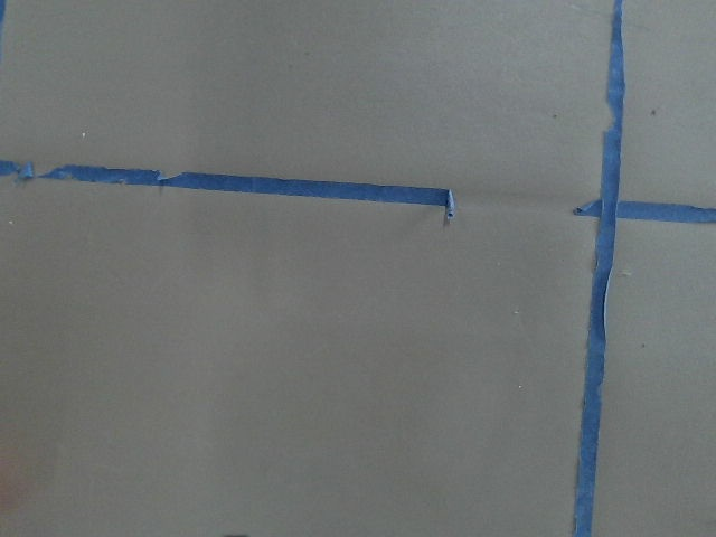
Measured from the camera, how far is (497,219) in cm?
30.6

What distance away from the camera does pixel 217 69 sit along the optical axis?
0.328 metres

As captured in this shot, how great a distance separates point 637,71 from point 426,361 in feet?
0.692

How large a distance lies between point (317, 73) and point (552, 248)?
178mm

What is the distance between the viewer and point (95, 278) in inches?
12.96

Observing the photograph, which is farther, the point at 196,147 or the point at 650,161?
the point at 196,147

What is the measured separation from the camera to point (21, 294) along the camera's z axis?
334 millimetres

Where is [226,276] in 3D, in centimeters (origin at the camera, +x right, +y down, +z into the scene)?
(-8.2, 0.6, 32.1)

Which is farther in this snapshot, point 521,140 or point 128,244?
point 128,244

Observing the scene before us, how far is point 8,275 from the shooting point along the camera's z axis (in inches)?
13.20

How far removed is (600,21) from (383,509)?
0.316 m

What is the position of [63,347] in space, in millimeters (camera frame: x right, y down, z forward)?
(-189, 51, 329)

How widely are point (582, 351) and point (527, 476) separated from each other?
7.8cm

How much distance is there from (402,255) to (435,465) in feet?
0.411

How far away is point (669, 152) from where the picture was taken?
0.299 m

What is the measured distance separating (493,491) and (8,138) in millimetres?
379

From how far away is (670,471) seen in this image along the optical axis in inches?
11.44

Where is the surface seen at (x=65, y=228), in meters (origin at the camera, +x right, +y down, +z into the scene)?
(-0.189, -0.025, 0.333)

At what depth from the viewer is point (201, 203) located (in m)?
0.325

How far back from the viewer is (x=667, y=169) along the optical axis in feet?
0.979

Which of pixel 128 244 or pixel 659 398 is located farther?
pixel 128 244
